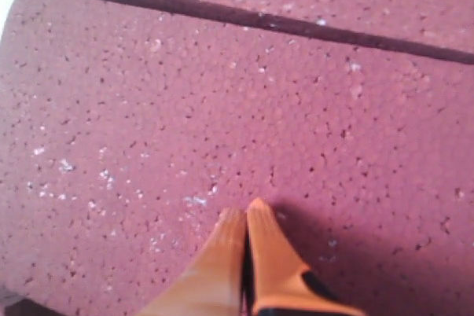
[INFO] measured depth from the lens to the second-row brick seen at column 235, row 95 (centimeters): 13.2
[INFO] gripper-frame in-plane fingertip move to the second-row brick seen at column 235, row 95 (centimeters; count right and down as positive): -0.4, -3.8
